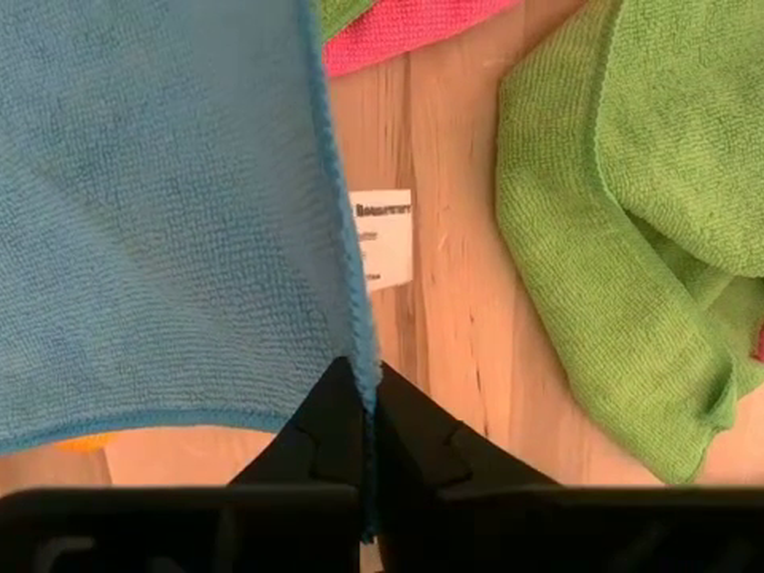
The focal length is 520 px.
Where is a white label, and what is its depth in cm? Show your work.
Pixel: (382, 207)
Endpoints: (380, 192), (385, 287)
Size in the image = √((385 - 380)² + (287 - 192)²) = 95 px
Physical size ≈ 3.9 cm
Depth = focal length · physical size / size in the image = 520 · 3.9 / 95 = 21.3 cm
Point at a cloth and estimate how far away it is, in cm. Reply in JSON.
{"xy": [405, 24], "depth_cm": 17.7}
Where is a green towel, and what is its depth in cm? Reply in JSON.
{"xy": [666, 128], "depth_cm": 19.7}
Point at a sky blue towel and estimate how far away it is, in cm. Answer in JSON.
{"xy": [86, 252], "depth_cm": 16.9}
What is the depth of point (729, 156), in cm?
19.9
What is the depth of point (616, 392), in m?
0.232
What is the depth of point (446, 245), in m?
0.216
